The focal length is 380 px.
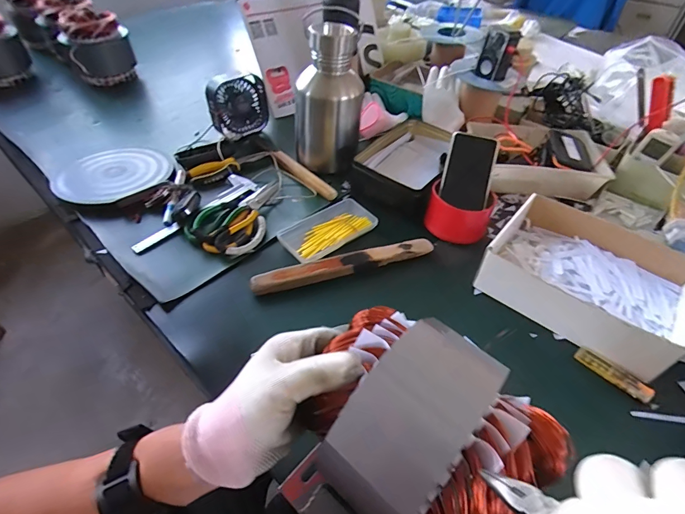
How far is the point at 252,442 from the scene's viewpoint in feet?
0.850

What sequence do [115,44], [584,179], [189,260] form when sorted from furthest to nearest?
[115,44] → [584,179] → [189,260]

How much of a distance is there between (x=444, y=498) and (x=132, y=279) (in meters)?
0.495

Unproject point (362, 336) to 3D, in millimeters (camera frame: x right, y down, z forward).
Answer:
(15, 61, 293)

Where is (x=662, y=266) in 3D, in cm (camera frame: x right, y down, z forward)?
(45.6, 1.3, 53.7)

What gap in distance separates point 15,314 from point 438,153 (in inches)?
63.57

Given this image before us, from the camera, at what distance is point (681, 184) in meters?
0.647

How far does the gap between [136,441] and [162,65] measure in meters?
1.049

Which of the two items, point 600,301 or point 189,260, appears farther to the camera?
point 189,260

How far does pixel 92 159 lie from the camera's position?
74.1 centimetres

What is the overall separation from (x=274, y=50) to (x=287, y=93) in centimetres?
10.3

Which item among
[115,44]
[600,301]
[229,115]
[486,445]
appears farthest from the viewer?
[115,44]

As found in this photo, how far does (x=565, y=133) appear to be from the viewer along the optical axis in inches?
30.64

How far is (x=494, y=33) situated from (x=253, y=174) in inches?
21.47

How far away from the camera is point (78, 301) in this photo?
141.3 centimetres

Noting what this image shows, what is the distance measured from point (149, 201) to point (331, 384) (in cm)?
53.2

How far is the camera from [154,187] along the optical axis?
665 mm

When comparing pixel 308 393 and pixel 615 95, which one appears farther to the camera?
pixel 615 95

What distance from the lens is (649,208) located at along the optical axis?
0.693 metres

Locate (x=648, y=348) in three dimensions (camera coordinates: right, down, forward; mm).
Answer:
(360, 107, 442)

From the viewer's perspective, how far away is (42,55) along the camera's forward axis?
3.482ft

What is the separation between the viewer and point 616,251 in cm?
56.7

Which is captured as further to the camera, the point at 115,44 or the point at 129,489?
the point at 115,44
